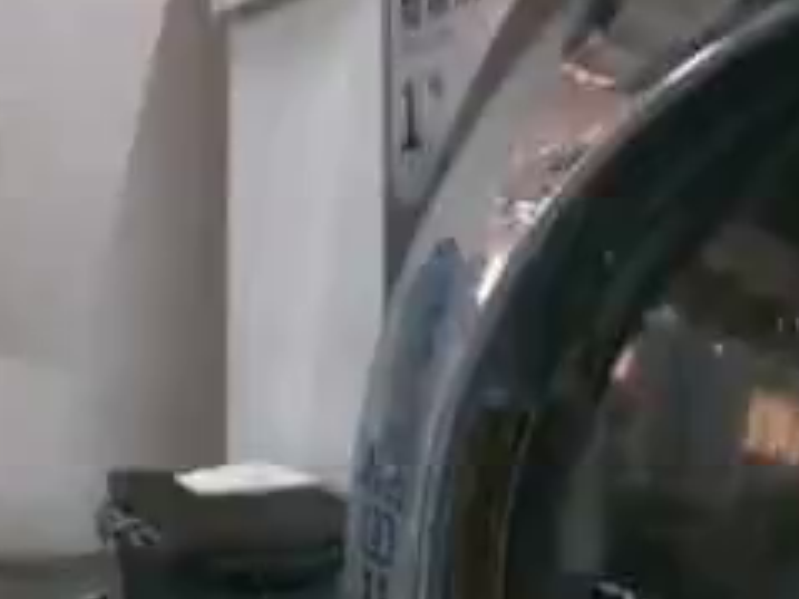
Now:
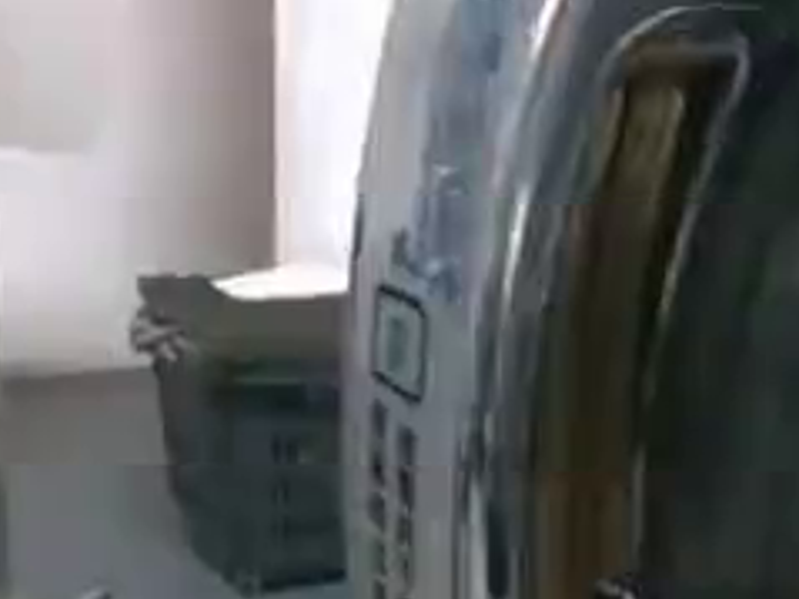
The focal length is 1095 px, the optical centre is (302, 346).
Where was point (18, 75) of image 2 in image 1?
[18, 298]
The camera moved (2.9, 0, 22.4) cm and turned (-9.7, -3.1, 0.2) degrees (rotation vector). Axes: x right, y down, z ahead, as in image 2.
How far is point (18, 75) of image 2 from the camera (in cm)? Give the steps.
In image 1: (18, 298)
Lens distortion: small
Corrected for the turn = (18, 298) rotated by (9.7, 3.1, -0.2) degrees = (75, 112)
Disparity in x = 75 - 18 = 57 px
Pixels from centre = 75 - 302 = -227 px
Depth = (focal length * move right - pixels from centre * move ahead) / disparity = (1095 * 2.9 - (-227) * 22.4) / 57 = (3175.5 - (-5084.8)) / 57 = 8260.3 / 57 = 144.9 cm
